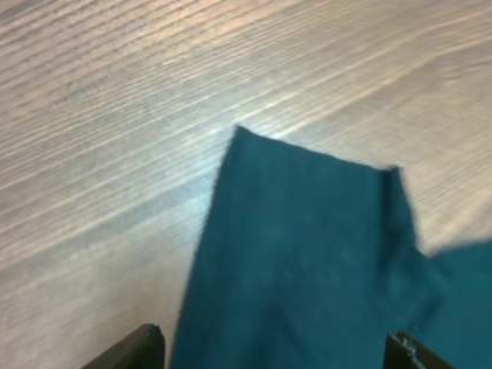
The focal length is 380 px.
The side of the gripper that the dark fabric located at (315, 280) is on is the right.
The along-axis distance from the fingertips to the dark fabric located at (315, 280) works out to 0.124 metres.
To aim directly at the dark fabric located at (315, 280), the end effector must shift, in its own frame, down.
